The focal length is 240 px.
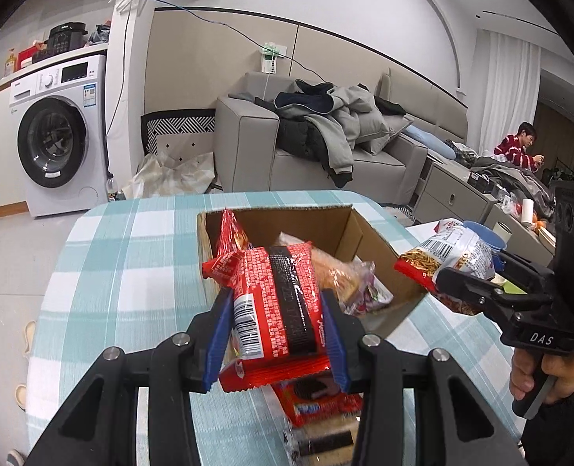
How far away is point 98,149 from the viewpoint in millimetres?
1080

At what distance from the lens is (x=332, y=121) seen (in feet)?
4.889

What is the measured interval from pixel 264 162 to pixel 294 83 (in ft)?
3.893

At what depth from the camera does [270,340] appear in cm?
10.7

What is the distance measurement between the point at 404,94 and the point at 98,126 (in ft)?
10.587

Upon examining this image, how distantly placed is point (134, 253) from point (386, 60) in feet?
10.438

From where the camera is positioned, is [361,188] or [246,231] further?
[361,188]

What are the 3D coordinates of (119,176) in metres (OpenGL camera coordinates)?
(-1.087, 0.369, -1.262)

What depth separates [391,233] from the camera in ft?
2.060

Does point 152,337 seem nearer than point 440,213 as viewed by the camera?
Yes

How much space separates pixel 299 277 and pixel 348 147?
4.784ft

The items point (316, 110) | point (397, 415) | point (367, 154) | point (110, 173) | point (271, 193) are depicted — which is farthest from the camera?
point (367, 154)

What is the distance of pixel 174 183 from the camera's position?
171.4 centimetres

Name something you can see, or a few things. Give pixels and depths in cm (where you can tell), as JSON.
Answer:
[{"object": "open cardboard box", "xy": [334, 224], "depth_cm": 39.4}, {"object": "person", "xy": [518, 146]}, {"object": "teal checked cloth", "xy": [126, 268], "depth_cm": 35.9}, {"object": "red snack packet", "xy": [276, 303], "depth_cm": 11.7}, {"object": "bread pack", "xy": [337, 275]}]

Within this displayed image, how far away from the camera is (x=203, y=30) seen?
142.5 cm

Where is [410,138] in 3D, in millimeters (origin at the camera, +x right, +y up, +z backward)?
(1208, 913, -2002)

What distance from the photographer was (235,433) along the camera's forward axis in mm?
198

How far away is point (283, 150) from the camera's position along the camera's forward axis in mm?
1346
